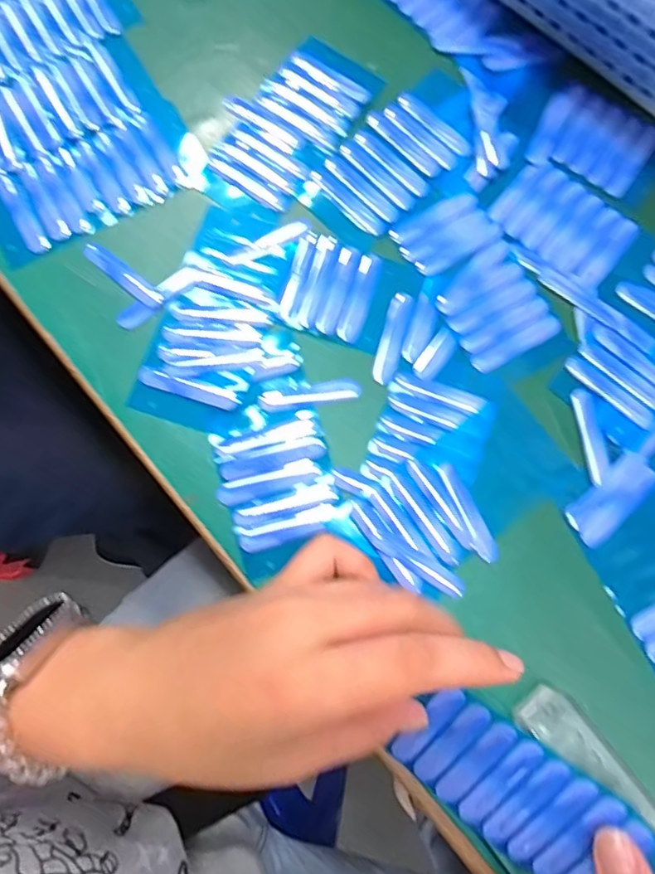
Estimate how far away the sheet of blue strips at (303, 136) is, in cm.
31.2
